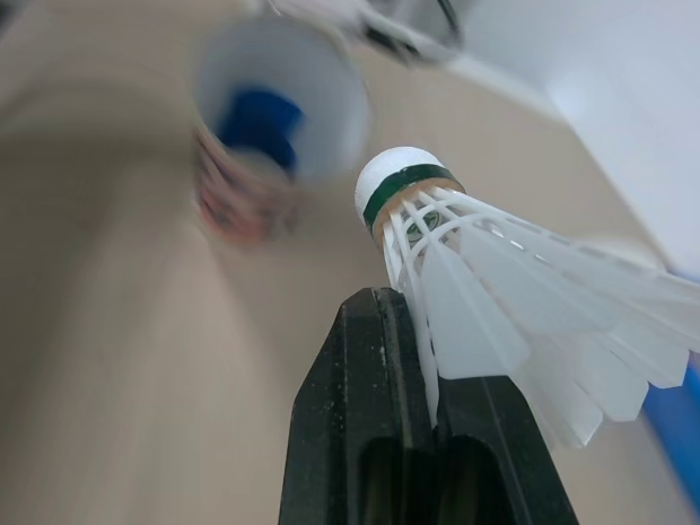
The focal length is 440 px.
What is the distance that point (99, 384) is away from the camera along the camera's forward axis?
19.7 cm

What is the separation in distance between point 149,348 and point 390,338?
186mm

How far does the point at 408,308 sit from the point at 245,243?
22.3 centimetres

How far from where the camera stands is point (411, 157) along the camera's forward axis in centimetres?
11.0

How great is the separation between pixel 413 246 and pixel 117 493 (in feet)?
0.549

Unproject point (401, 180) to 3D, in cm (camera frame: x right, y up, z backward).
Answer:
(1.2, 1.9, -10.3)

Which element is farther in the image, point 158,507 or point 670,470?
point 670,470

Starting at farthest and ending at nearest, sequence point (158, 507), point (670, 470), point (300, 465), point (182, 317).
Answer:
point (670, 470) → point (182, 317) → point (158, 507) → point (300, 465)

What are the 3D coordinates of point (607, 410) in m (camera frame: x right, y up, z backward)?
(0.051, -0.029, -0.086)

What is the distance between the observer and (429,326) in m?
0.071

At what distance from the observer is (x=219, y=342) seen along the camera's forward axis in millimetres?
237

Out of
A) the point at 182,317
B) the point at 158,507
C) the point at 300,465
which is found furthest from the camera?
the point at 182,317

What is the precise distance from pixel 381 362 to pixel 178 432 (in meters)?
0.171

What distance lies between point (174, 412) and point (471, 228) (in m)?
0.175

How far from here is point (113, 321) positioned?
0.712 feet

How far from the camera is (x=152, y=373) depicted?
21.1cm

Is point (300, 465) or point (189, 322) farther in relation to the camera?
point (189, 322)

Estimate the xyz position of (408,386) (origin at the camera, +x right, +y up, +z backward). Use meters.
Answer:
(0.008, -0.017, -0.061)

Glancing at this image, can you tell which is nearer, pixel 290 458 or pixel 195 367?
pixel 290 458

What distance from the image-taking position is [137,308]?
0.743 ft

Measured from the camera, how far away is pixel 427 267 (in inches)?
3.16

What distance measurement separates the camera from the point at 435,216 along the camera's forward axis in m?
0.095

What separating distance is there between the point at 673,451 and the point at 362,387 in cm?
44.1
